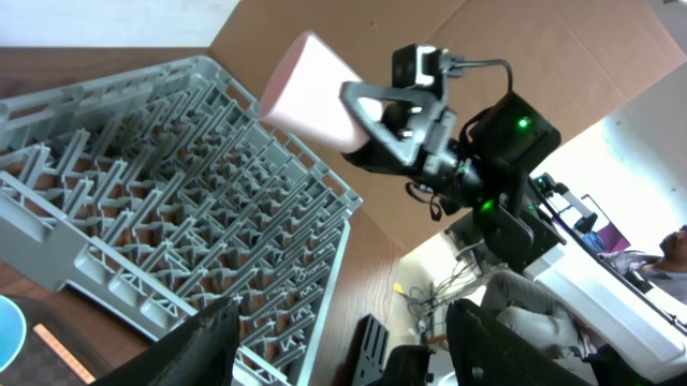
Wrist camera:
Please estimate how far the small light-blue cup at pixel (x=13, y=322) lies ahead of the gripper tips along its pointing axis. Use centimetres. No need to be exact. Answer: 13cm
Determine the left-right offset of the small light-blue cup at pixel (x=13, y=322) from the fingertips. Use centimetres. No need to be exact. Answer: 26cm to the left
